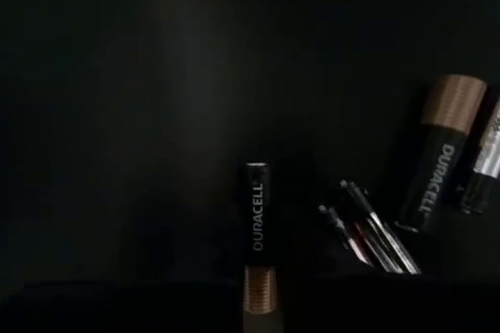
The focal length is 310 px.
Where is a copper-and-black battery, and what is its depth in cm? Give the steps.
Pixel: (458, 90)
Edge pixels: (405, 229), (463, 76)
Apparent size = sqrt((463 - 405)^2 + (229 - 76)^2) = 164 px
Real size ≈ 4.4 cm
Distance from the camera = focal length * real size / apparent size = 310 * 4.4 / 164 = 8.3 cm
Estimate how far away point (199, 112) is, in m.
0.094
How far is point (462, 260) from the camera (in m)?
0.090
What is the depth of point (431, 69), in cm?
8.6
